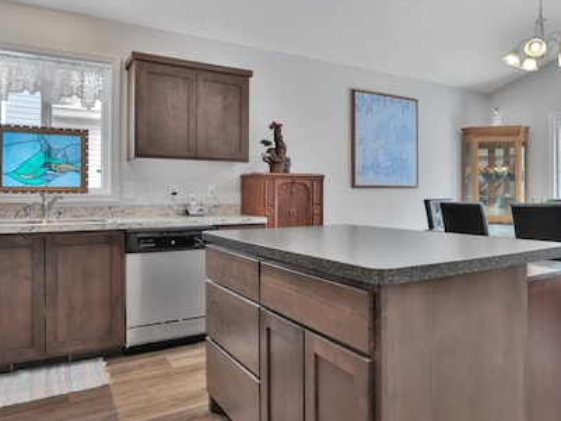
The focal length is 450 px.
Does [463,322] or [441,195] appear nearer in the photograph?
[463,322]

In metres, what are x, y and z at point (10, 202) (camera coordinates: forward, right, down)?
(3.52, -1.94, -0.07)

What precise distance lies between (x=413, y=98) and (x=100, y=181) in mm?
3580

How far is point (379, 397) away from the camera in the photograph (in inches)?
44.5

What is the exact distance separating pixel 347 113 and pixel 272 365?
11.9 feet

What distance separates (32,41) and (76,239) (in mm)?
1579

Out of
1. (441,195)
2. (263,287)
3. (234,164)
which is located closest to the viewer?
(263,287)

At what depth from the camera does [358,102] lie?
16.0 ft

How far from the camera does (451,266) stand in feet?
3.82

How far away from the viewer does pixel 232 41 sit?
4.16m

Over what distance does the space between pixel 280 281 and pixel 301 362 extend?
28cm

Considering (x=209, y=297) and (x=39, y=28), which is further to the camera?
(x=39, y=28)

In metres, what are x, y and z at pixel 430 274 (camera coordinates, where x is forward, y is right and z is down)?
(1.13, 0.39, 0.17)

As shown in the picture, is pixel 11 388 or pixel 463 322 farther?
pixel 11 388

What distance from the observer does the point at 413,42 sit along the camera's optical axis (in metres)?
4.41

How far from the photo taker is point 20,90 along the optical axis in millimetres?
3550

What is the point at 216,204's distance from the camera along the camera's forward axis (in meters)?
4.15

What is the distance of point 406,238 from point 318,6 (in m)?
2.67

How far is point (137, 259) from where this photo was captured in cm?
328

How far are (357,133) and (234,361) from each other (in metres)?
3.39

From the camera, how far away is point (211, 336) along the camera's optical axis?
2.31 metres

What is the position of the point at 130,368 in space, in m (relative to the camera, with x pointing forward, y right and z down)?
(3.09, -0.95, 1.02)

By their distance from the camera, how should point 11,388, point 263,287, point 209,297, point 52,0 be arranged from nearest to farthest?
point 263,287, point 209,297, point 11,388, point 52,0
